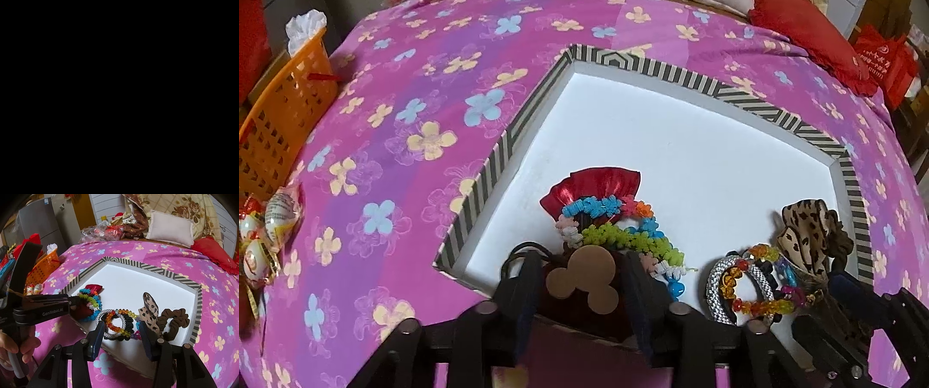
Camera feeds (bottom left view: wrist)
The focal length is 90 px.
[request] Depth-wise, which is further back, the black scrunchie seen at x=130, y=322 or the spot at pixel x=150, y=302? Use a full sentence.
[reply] From the camera's viewpoint, the farther of the black scrunchie seen at x=130, y=322 and the spot at pixel x=150, y=302 is the black scrunchie seen at x=130, y=322.
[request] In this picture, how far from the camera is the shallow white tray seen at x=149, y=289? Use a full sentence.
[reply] The shallow white tray seen at x=149, y=289 appears at a camera distance of 22.3 centimeters.
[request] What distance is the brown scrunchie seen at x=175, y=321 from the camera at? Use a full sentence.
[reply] The z-distance from the camera to the brown scrunchie seen at x=175, y=321 is 13.7 centimeters.
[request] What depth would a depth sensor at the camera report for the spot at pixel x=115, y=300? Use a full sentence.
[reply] The distance from the camera to the spot at pixel x=115, y=300 is 22.0 centimeters.
